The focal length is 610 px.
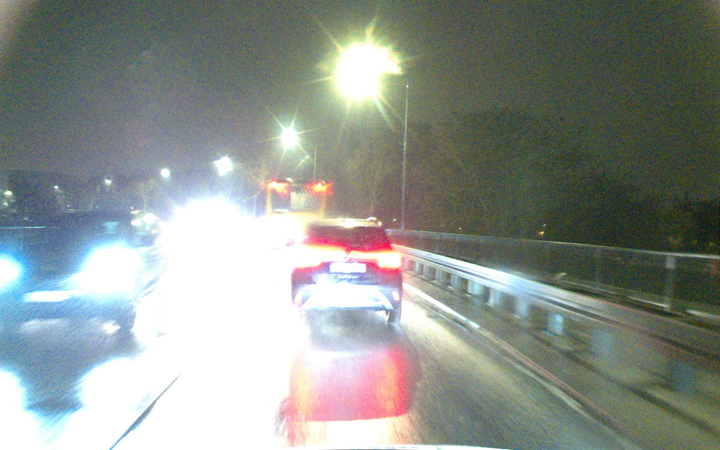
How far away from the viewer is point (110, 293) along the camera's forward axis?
856 centimetres

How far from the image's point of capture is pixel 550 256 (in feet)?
48.7

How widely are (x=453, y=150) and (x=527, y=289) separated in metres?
24.7

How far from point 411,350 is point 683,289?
16.2 ft

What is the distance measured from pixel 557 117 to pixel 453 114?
10130 millimetres

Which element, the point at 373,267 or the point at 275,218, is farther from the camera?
the point at 275,218

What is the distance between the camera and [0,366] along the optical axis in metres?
6.46

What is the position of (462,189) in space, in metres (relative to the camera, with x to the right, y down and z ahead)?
(5.66, -1.76, 35.40)

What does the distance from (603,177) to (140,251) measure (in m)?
29.3

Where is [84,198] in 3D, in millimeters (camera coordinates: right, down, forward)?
(-3930, -301, 8442)

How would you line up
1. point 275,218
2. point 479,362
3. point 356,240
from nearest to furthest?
point 479,362, point 356,240, point 275,218

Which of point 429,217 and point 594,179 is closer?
point 429,217

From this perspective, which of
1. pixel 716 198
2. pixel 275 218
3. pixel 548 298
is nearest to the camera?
pixel 548 298

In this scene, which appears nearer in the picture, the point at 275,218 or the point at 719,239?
the point at 275,218

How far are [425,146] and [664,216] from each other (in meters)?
16.2

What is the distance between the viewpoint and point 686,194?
130 feet

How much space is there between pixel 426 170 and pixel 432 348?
88.5ft

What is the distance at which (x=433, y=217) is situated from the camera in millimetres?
31465

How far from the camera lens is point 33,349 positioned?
7.55 metres

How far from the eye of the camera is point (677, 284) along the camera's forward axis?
9921 mm

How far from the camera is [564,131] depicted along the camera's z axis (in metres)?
34.0

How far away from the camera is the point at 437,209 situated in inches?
1231

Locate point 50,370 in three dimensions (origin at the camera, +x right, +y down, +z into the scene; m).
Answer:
(-4.32, 1.94, 8.28)
